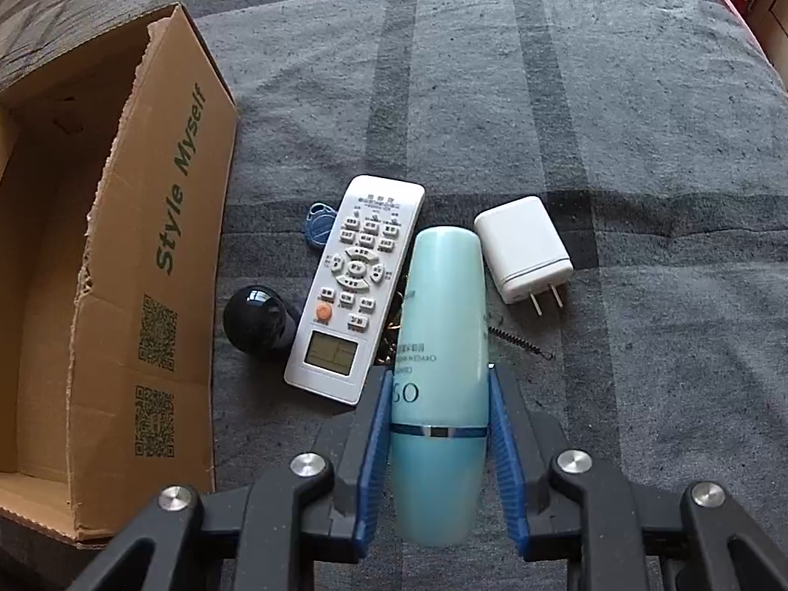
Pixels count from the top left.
**Question:** If the gripper always grabs whichever remaining object is closest to the camera, would it grab the light blue bottle @ (442, 355) earlier than the white remote?
**Answer:** Yes.

**Question:** A list sorted from nearest to farthest from the camera puts the white remote before the light blue bottle @ (442, 355). Is that order wrong or correct?
**Answer:** Wrong.

